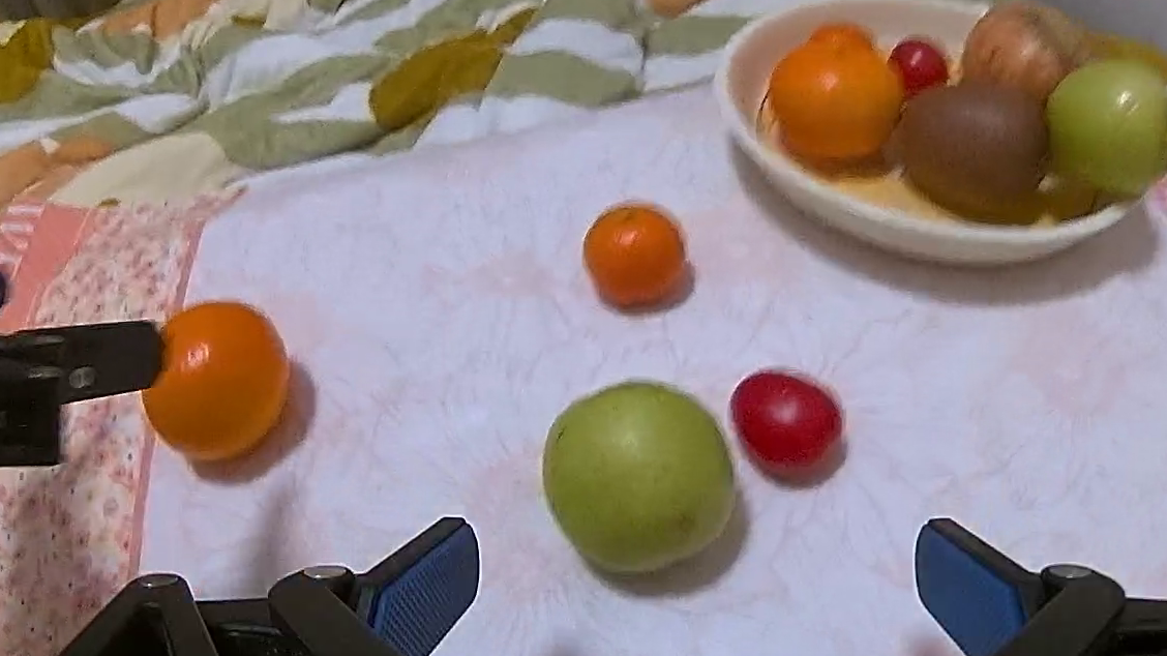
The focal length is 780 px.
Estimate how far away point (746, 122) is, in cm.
31.9
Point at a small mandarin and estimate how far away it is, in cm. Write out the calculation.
Position in the image: (634, 256)
Edge pixels: (585, 269), (686, 247)
Span in pixels = √((686 − 585)² + (269 − 247)²) = 103 px
Real span ≈ 3.6 cm
Depth = focal length × real span ÷ span in pixels = 780 × 3.6 ÷ 103 = 27.3 cm
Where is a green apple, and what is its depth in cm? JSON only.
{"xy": [637, 476], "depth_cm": 19.0}
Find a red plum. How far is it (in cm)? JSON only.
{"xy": [784, 424], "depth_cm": 22.6}
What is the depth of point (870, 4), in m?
0.38
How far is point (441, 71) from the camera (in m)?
0.71
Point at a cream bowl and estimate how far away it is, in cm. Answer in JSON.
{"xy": [888, 217], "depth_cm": 26.2}
